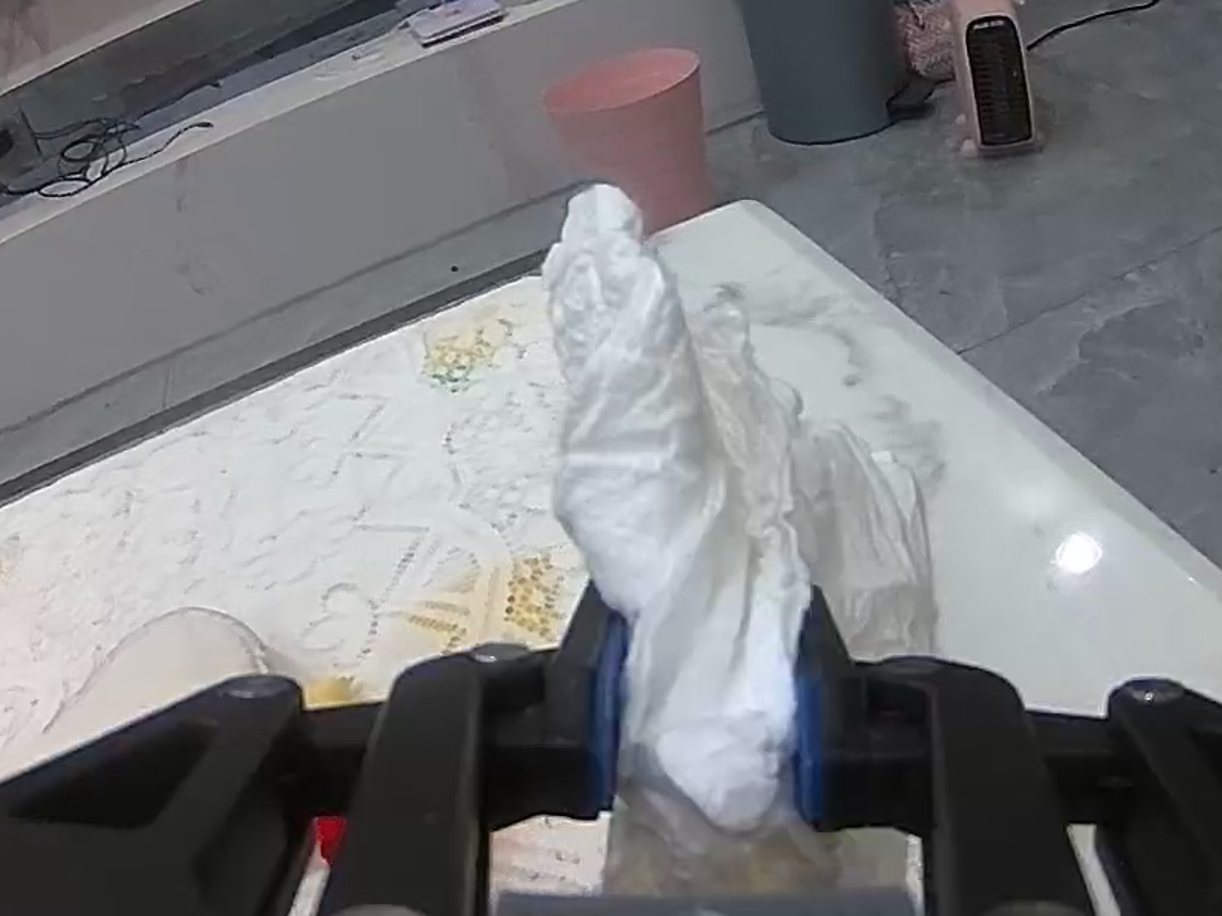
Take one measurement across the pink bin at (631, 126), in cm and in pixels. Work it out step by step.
True span ≈ 18.8 cm
Edge pixels: (573, 163), (706, 123)
Apparent span = √((706 - 573)² + (163 - 123)²) = 139 px
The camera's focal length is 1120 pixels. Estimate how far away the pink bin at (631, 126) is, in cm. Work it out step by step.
Depth = focal length × true span / apparent span = 1120 × 18.8 / 139 = 151.5 cm
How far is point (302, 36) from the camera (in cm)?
181.3
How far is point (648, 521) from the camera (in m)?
0.12
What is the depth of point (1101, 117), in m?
1.61
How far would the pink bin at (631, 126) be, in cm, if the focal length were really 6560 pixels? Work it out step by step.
Depth = focal length × true span / apparent span = 6560 × 18.8 / 139 = 887.3 cm
